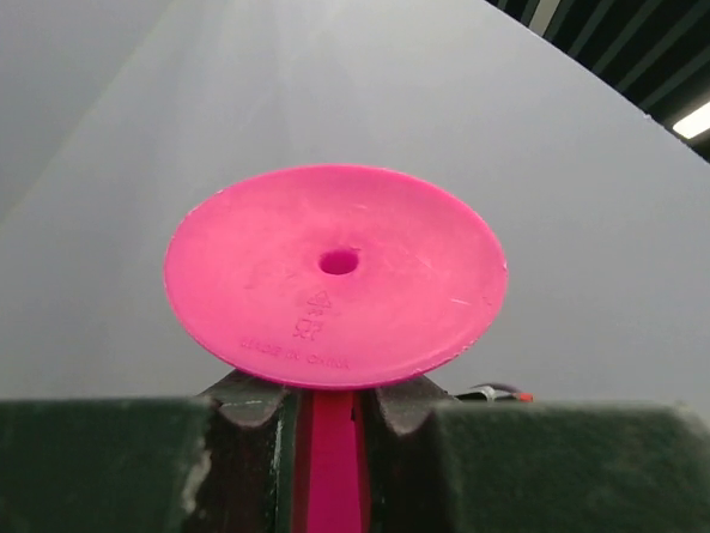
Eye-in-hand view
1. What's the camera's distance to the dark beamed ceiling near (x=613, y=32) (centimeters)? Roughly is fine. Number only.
175
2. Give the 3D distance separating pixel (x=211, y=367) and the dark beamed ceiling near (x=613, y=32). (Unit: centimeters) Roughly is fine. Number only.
190
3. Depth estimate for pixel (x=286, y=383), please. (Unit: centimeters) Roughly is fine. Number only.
9
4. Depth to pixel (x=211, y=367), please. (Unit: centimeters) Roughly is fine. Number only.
64
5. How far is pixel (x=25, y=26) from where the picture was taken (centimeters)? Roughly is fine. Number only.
57
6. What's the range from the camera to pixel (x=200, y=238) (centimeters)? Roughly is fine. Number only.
11
